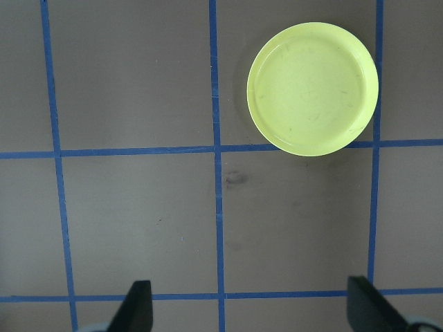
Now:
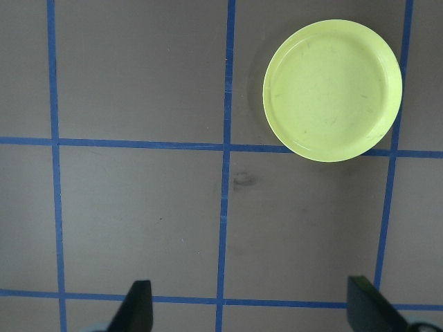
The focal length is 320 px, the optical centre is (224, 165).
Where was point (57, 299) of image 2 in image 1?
[67, 302]
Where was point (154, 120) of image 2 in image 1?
[147, 127]
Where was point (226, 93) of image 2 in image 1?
[213, 97]
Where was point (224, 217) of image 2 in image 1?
[220, 215]
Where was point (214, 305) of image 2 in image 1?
[216, 300]
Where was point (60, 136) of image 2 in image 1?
[62, 148]
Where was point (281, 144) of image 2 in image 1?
[268, 143]
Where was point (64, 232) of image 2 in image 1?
[71, 238]
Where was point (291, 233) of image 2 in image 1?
[284, 226]
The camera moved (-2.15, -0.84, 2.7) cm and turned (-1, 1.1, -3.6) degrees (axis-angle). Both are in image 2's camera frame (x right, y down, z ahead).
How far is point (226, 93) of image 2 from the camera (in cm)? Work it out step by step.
In image 1: (213, 97)
Lens distortion: small
Without the rotation = (213, 97) rotated by (1, -1.1, 3.6) degrees = (211, 90)
Disparity in x = 211 - 226 = -15 px
Pixels from centre = 211 - 224 = -13 px
Depth = (focal length · move right - pixels from centre · move ahead) / disparity = (320 · (-2.15) - (-13) · 2.7) / (-15) = (-688 - (-35.1)) / (-15) = -652.9 / (-15) = 43.5 cm
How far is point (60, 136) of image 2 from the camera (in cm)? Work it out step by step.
In image 1: (62, 148)
Lens distortion: small
Without the rotation = (62, 148) rotated by (1, -1.1, 3.6) degrees = (56, 132)
Disparity in x = 56 - 60 = -4 px, too small to triangulate
Depth by eye ≈ 45.6 cm
